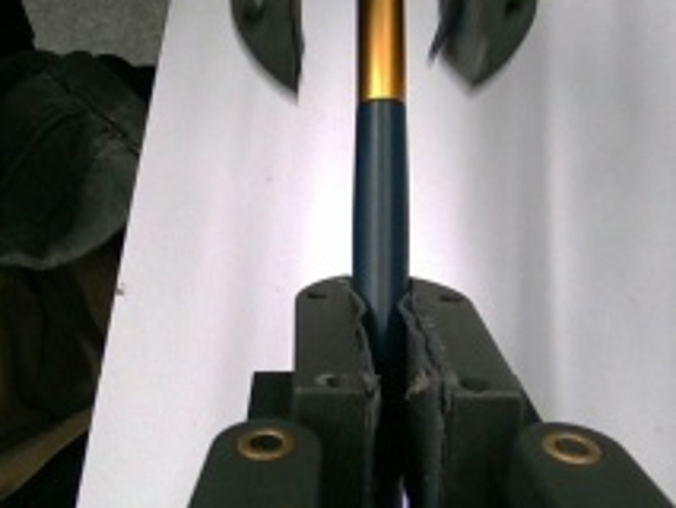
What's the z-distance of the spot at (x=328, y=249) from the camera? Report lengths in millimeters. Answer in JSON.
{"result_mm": 211}
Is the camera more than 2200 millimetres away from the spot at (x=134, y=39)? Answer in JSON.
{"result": false}
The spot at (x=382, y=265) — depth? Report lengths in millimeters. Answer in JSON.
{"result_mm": 87}
